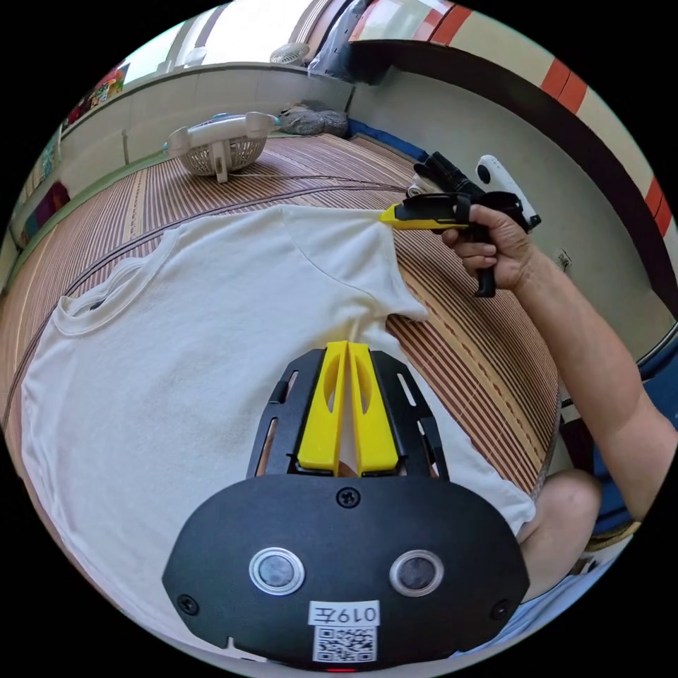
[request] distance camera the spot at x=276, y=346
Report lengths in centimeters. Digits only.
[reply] 20.8
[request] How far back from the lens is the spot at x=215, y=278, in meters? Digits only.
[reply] 0.219
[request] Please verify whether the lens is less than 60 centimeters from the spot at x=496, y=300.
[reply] yes
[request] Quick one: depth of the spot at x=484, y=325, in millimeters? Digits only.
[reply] 340
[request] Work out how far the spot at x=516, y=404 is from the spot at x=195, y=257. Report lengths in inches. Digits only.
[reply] 23.3
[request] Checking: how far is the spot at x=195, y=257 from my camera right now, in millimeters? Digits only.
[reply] 218
